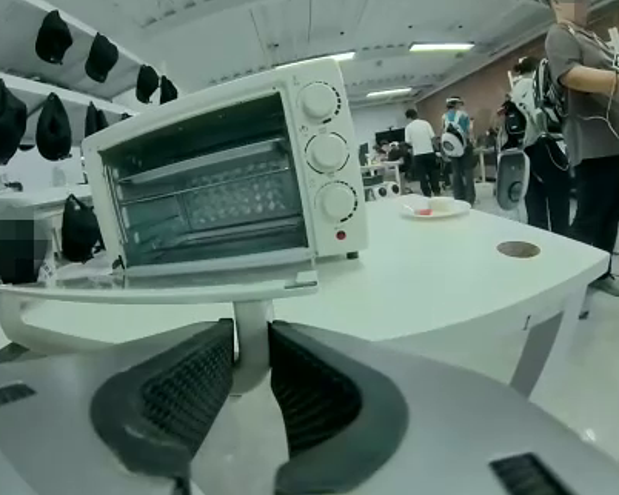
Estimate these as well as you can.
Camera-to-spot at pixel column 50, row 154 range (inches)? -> 17.5 inches
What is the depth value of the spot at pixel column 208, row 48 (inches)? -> 87.9 inches
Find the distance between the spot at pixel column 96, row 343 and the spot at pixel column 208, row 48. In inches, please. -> 143.4 inches
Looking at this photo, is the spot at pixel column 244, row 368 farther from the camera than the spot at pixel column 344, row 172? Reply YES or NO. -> NO
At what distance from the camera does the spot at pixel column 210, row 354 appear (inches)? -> 3.5 inches
